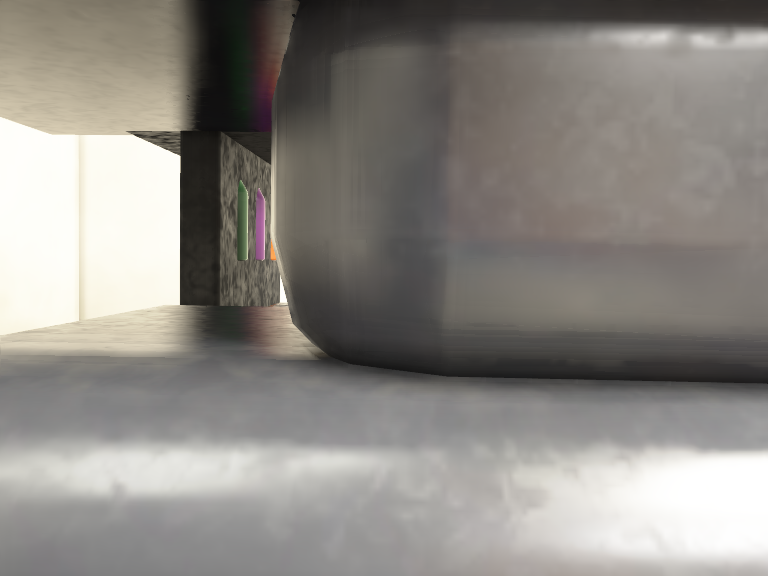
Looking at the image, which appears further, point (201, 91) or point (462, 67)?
point (201, 91)

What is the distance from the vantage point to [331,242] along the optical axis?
23.04 inches

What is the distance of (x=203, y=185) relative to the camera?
135.5cm

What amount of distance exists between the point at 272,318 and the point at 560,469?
585 mm

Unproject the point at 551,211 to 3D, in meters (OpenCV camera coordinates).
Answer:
(0.129, -0.059, 0.541)

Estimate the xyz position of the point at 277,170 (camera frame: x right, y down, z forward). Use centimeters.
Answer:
(-9.7, -10.7, 63.9)

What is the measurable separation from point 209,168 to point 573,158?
95.5 cm

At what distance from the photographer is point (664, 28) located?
0.537 metres

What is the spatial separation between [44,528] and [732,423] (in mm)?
519

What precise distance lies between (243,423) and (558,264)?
27.6 centimetres

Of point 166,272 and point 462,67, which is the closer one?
point 462,67

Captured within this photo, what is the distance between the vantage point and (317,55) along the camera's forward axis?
0.596m

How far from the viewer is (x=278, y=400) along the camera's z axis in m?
0.564

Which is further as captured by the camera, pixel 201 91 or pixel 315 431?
pixel 201 91

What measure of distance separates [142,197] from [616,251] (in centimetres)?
252.4

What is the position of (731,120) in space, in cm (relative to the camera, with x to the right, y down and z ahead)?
(26.4, -12.7, 53.3)

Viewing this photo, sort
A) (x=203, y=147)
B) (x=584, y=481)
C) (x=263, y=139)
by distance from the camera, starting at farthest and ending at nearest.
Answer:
(x=263, y=139), (x=203, y=147), (x=584, y=481)

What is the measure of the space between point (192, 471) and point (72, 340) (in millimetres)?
280

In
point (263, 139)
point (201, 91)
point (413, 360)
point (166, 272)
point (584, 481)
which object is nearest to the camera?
point (584, 481)

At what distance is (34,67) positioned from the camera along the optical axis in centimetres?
91.1

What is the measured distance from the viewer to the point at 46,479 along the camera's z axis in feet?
1.706

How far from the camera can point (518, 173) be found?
1.774 feet

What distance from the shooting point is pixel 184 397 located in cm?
56.7
